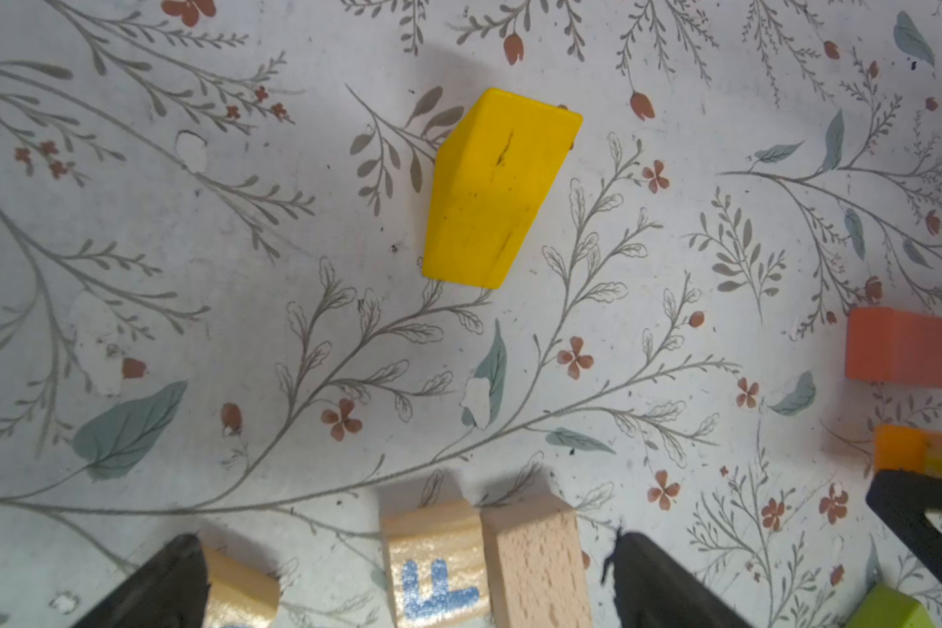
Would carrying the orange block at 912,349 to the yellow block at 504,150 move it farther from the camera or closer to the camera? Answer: closer
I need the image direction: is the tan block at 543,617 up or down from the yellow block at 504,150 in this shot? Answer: down
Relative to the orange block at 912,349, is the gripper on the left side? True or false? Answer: True.
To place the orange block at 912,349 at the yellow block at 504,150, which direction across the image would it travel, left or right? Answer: left
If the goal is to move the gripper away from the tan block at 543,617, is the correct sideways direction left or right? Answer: left
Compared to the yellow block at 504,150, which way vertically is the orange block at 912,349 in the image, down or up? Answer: down
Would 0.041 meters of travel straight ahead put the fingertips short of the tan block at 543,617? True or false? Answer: False.
